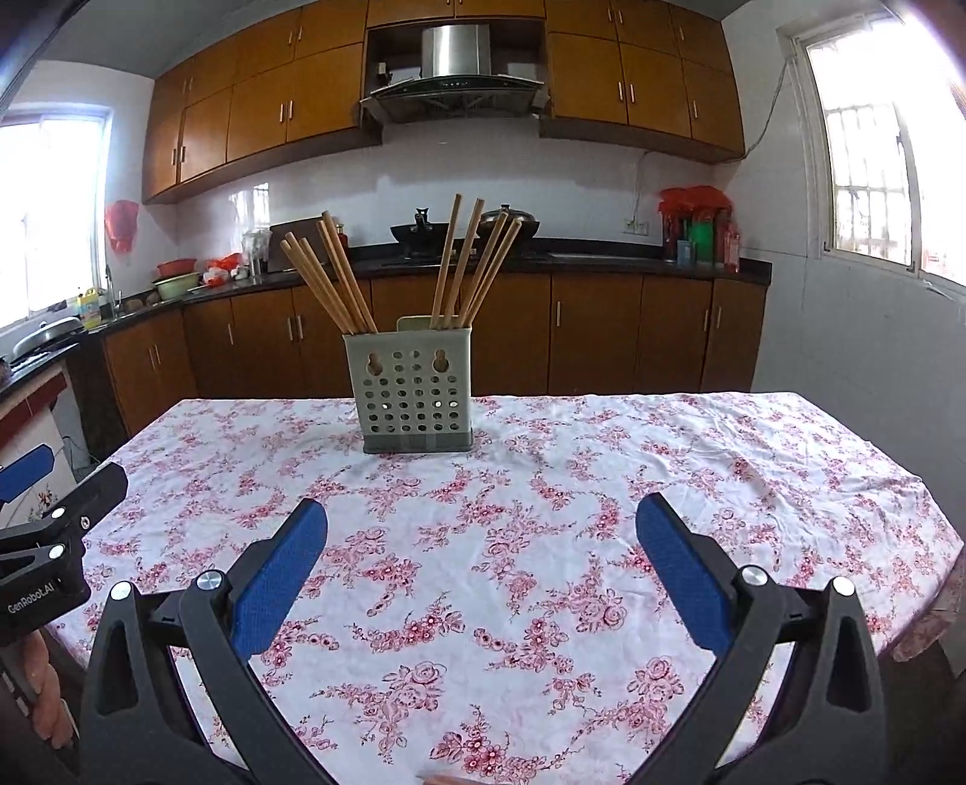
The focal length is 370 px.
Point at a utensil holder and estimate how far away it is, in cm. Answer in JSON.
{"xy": [410, 374], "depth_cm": 37.0}
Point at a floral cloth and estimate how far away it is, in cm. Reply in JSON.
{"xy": [484, 622], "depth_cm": 21.0}
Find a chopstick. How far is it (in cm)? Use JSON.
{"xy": [447, 320], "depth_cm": 34.8}
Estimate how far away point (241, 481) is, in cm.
34.0
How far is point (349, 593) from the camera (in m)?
0.23
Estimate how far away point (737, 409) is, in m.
0.49
